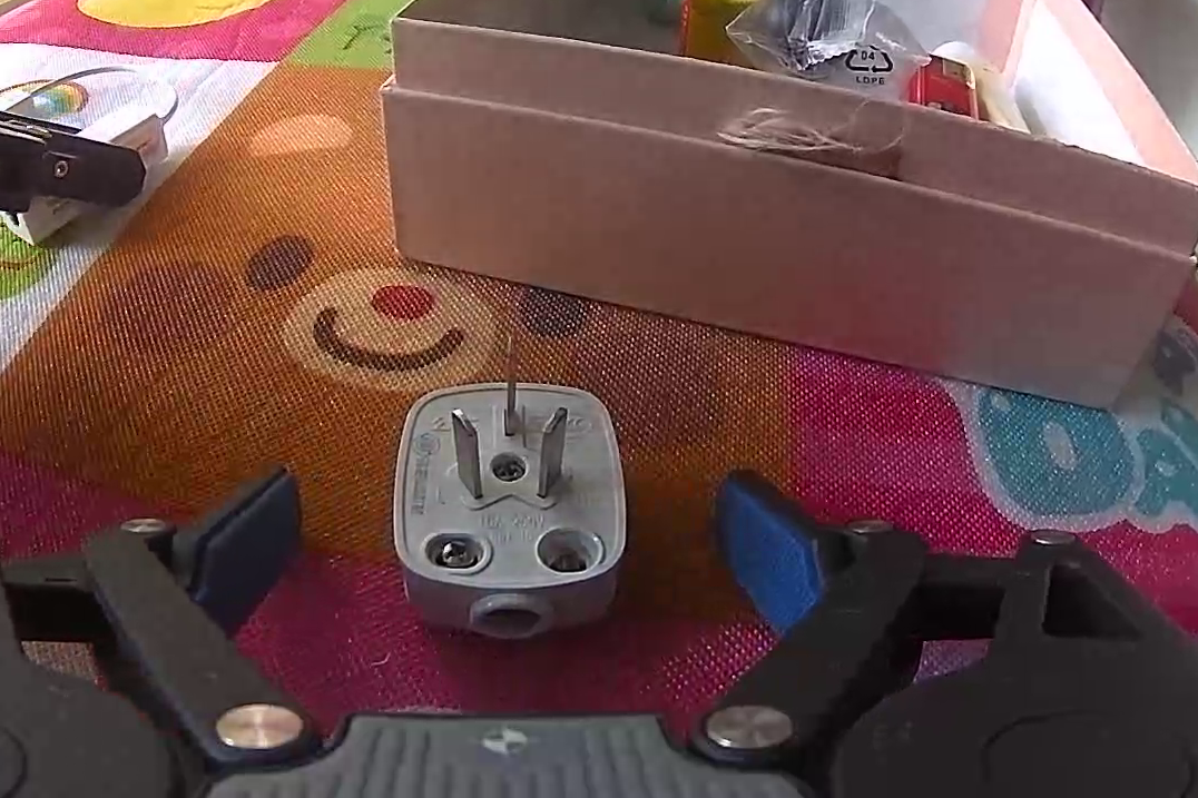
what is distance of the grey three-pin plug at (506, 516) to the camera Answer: around 12.4 cm
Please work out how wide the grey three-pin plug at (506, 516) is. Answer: around 3.6 cm
